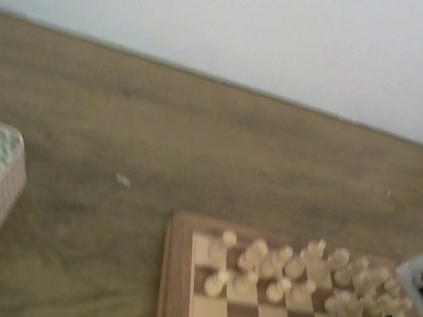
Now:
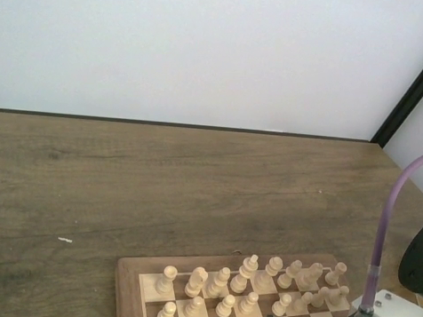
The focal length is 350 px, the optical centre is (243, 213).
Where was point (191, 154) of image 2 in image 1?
[262, 124]
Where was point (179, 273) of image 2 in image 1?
[237, 241]
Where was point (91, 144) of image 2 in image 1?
[164, 90]
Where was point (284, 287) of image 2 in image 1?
[340, 284]
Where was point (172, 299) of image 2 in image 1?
[223, 268]
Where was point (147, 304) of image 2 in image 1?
[196, 266]
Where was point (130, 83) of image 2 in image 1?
[215, 36]
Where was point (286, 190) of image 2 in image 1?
[354, 183]
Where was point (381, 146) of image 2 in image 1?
out of view
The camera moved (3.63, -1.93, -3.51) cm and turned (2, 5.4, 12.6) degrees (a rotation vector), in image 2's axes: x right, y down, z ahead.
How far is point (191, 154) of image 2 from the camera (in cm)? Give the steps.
Match in image 1: (262, 124)
Lens distortion: small
Corrected for the turn = (262, 124) rotated by (-2, -5.4, -12.6) degrees = (211, 138)
Parallax in x = 211 - 191 = 20 px
Pixels from centre = 211 - 243 = -32 px
Depth = (focal length * move right - pixels from centre * move ahead) / parallax = (350 * 3.63 - (-32) * (-3.51)) / 20 = (1270.5 - 112.32) / 20 = 1158.18 / 20 = 57.9 cm
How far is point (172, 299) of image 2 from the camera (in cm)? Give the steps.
Match in image 1: (223, 268)
Lens distortion: small
Corrected for the turn = (223, 268) rotated by (-2, -5.4, -12.6) degrees = (204, 288)
Parallax in x = 204 - 172 = 32 px
Pixels from centre = 204 - 243 = -39 px
Depth = (focal length * move right - pixels from centre * move ahead) / parallax = (350 * 3.63 - (-39) * (-3.51)) / 32 = (1270.5 - 136.89) / 32 = 1133.61 / 32 = 35.4 cm
